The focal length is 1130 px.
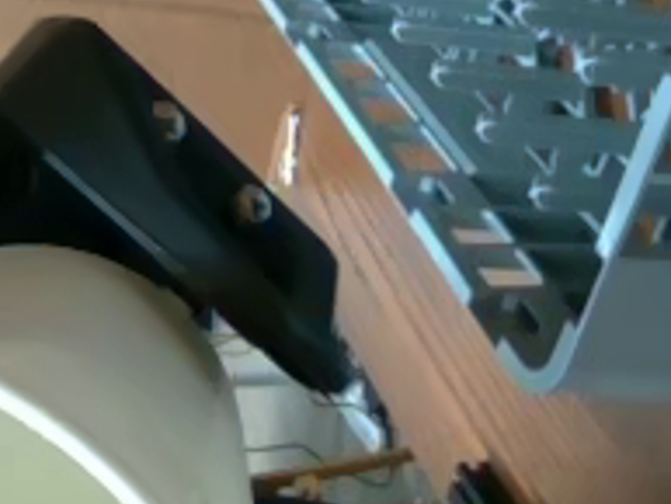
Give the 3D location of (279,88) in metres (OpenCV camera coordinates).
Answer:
(-0.051, -0.143, 0.991)

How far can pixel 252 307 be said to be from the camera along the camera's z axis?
0.16 m

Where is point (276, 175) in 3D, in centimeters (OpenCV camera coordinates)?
(-5.3, -6.6, 98.1)

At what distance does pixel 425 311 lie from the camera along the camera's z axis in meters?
0.73

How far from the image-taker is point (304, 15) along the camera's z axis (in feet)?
2.28

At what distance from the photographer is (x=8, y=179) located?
0.18 m

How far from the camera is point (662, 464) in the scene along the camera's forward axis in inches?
20.08

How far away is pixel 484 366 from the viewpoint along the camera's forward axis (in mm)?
659

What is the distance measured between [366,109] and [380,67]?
55 mm

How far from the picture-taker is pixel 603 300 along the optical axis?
39.2 cm

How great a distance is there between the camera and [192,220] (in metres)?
0.16

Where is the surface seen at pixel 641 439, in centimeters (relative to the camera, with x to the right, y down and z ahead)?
(13.8, 8.6, 52.6)

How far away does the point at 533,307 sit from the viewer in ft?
1.53
